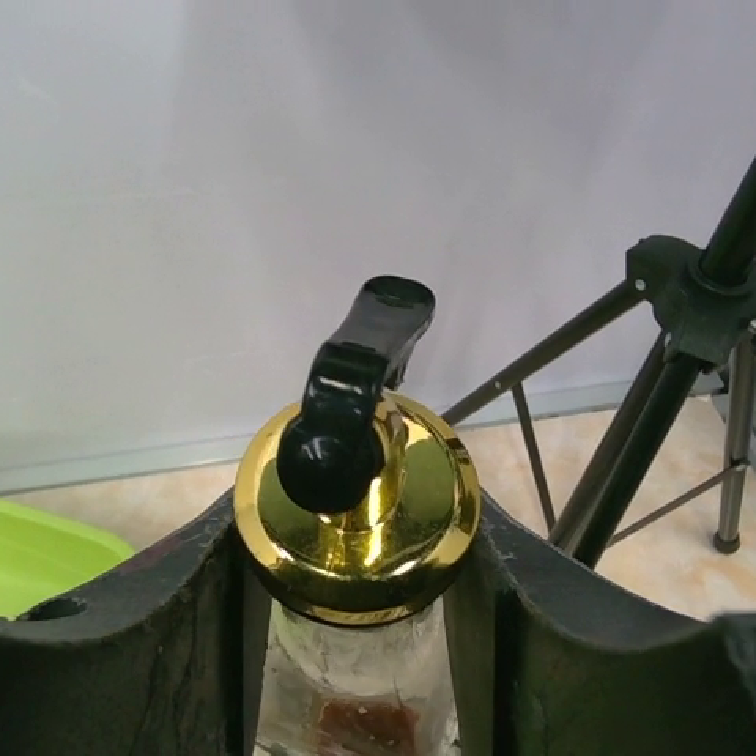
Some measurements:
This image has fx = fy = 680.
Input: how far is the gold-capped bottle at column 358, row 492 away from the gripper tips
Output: 5.2 cm
